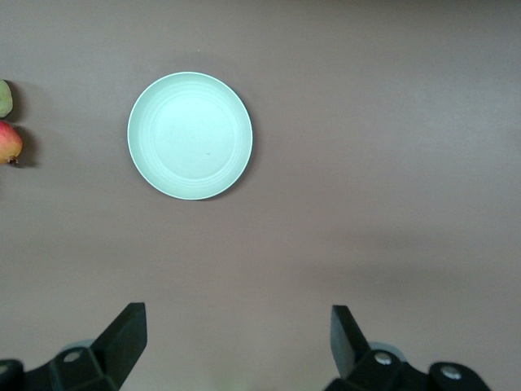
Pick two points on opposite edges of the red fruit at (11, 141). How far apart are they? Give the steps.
Actual size: about 6.8 cm
Edge pixels: (11, 126), (11, 164)
Size in pixels = 164 - 126 = 38 px
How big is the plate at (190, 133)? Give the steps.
Actual size: about 22.8 cm
Edge pixels: (190, 72), (190, 199)
Size in pixels = 199 - 72 = 127 px
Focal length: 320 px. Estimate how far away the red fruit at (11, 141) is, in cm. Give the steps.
Depth = focal length * actual size / size in pixels = 320 * 6.8 / 38 = 57.3 cm
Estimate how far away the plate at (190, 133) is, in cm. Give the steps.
Depth = focal length * actual size / size in pixels = 320 * 22.8 / 127 = 57.4 cm
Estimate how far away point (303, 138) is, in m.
0.584
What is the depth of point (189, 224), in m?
0.616
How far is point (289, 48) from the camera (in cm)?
56.1
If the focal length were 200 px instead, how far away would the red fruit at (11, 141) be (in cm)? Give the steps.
Depth = focal length * actual size / size in pixels = 200 * 6.8 / 38 = 35.8 cm
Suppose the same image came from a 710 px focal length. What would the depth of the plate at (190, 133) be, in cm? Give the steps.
Depth = focal length * actual size / size in pixels = 710 * 22.8 / 127 = 127.5 cm
